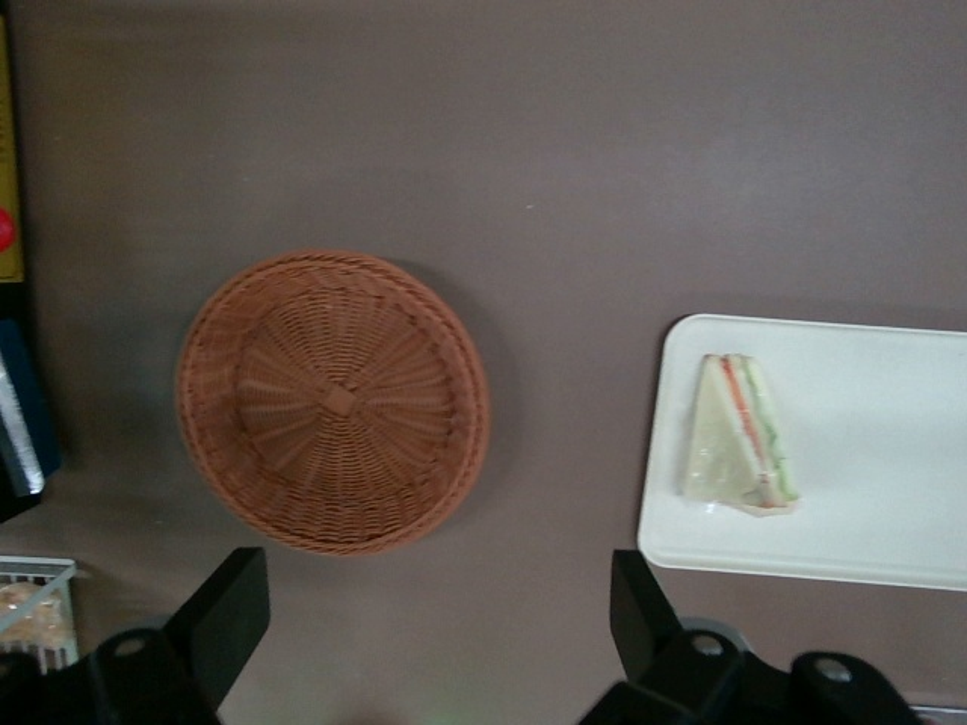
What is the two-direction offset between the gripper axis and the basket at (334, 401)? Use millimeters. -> 136 mm left and 46 mm down.
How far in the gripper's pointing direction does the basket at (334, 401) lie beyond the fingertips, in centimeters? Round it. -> 41 cm.
